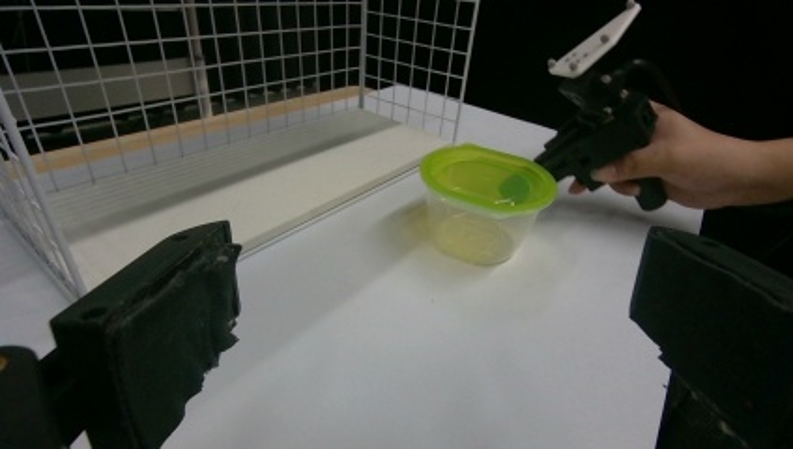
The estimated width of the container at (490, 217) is 81 mm.
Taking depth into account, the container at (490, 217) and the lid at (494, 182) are 81 mm apart.
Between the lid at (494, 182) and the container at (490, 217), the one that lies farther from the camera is the lid.
